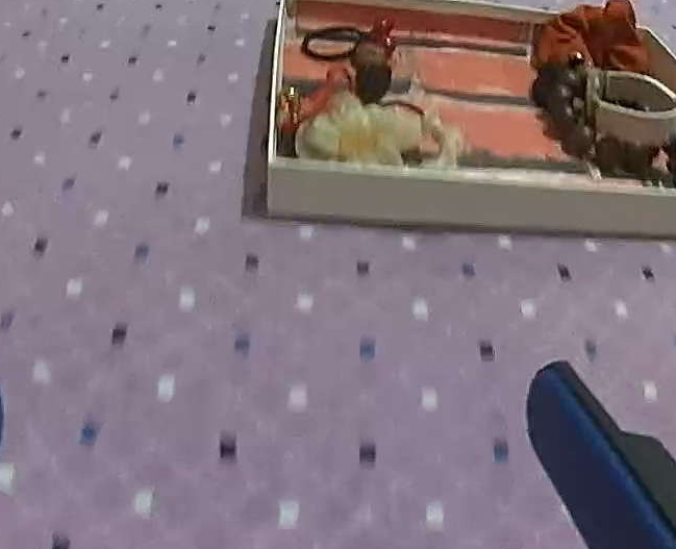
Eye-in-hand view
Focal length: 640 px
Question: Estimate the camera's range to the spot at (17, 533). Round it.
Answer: Approximately 0.20 meters

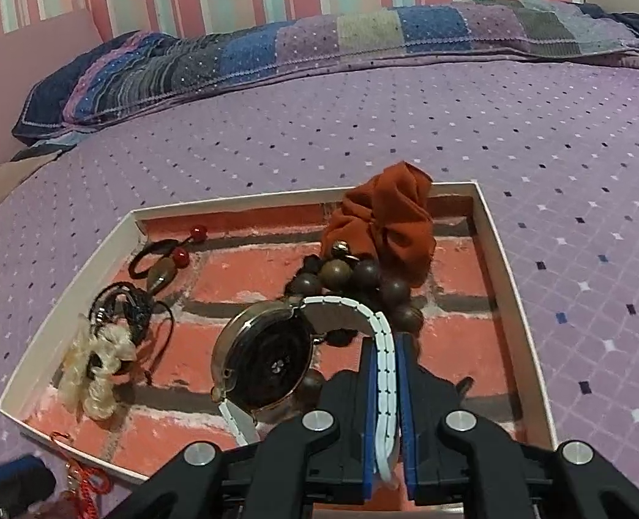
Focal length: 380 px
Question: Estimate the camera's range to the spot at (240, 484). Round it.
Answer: Approximately 0.07 meters

